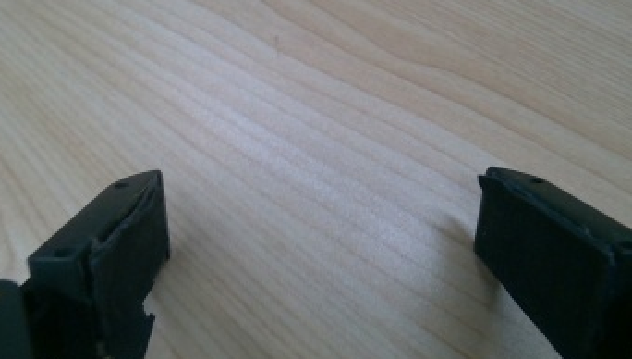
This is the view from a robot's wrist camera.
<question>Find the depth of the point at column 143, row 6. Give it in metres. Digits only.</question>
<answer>0.140</answer>
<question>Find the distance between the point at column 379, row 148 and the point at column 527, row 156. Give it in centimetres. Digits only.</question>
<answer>4.3</answer>
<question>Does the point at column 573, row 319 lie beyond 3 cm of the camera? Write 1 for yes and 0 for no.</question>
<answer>1</answer>
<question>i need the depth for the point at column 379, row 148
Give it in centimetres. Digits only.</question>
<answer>11.8</answer>
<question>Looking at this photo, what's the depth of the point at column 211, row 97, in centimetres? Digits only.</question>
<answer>12.3</answer>
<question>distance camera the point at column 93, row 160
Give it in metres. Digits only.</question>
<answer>0.111</answer>
